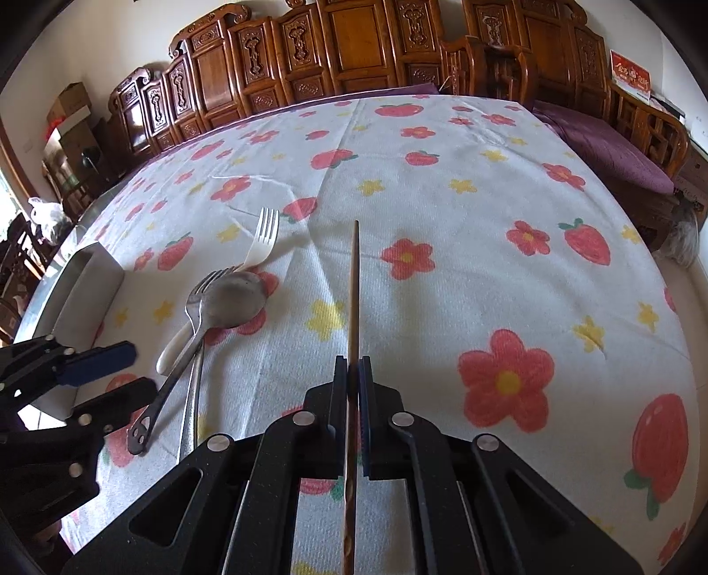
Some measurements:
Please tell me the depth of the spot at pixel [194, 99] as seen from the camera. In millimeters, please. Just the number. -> 945
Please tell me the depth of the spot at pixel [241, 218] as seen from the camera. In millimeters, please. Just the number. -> 241
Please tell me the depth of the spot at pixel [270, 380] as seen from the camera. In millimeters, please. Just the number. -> 142
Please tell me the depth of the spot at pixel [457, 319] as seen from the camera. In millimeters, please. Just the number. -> 143
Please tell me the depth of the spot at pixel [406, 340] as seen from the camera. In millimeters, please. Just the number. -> 142
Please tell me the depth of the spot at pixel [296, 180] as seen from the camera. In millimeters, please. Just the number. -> 262
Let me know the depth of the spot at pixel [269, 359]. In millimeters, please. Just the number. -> 150
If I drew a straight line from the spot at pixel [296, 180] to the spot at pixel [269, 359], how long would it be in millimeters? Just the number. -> 194
